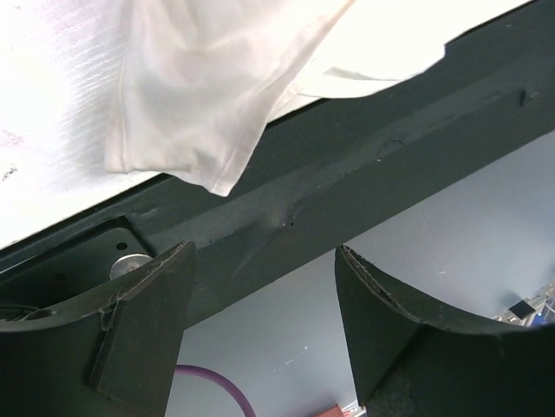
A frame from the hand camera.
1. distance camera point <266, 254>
10.7 in
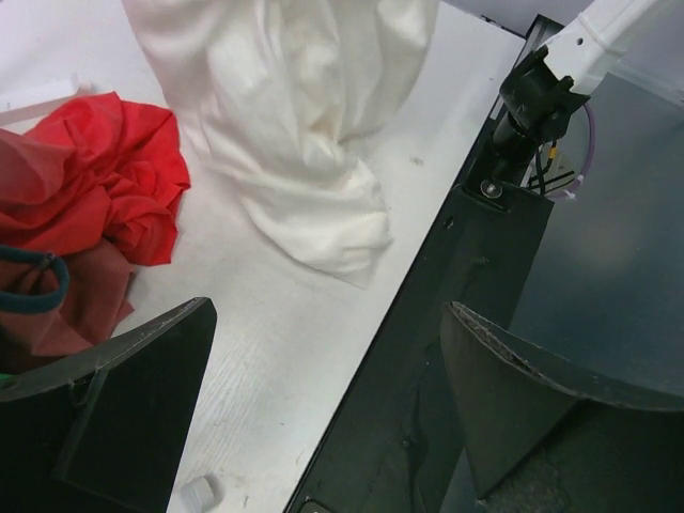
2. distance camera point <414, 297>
19.6 in
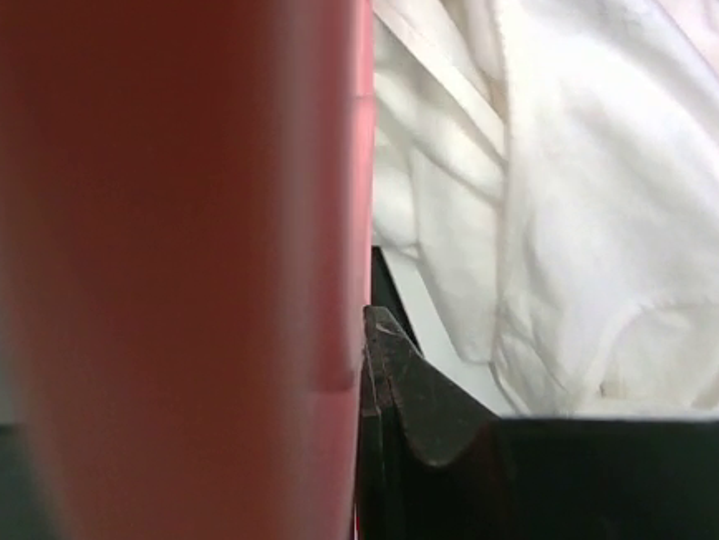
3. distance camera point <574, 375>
13.7 in
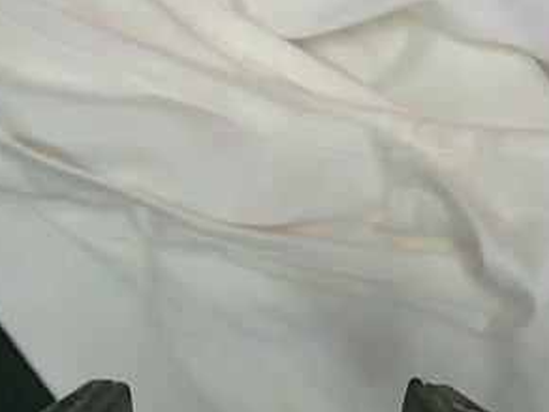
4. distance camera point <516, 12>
9.7 in
